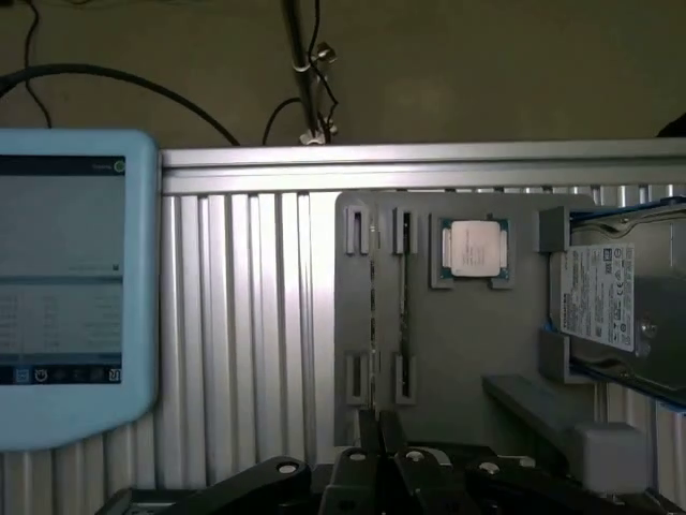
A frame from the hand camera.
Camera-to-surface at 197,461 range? around 0.332 m
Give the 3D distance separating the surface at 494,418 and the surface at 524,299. around 0.097 m
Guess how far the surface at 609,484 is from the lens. around 0.194 m
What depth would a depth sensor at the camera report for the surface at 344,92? around 1.181 m
